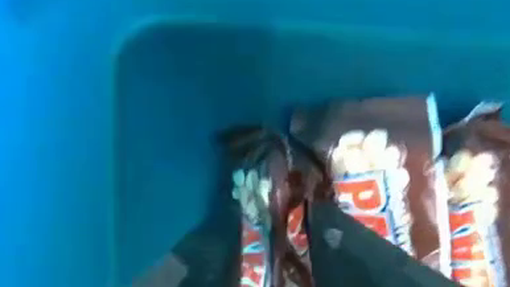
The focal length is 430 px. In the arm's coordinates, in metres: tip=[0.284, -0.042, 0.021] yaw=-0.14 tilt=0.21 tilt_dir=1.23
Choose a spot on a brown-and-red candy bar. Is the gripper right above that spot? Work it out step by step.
Brown-and-red candy bar: pixel (266, 204)
Where the gripper would land: (278, 218)
Gap right in the picture ≈ -0.003 m
Gap up in the picture ≈ 0.004 m
Picture right, in the arm's axes = (cos(yaw), sin(yaw)) = (cos(-0.14), sin(-0.14)) = (0.990, -0.140)
Picture up, in the arm's axes = (-sin(yaw), cos(yaw)) = (0.140, 0.990)
Move = gap right * picture right + gap up * picture up = -0.003 * (0.990, -0.140) + 0.004 * (0.140, 0.990) = (-0.002, 0.004) m
Goal = tip + move = (0.284, -0.042) + (-0.002, 0.004) = (0.282, -0.038) m
Length of the move = sqrt((-0.002)^2 + 0.004^2) = 0.004 m
Lined up (within 0.02 m)? 0.004 < 0.02, so yes
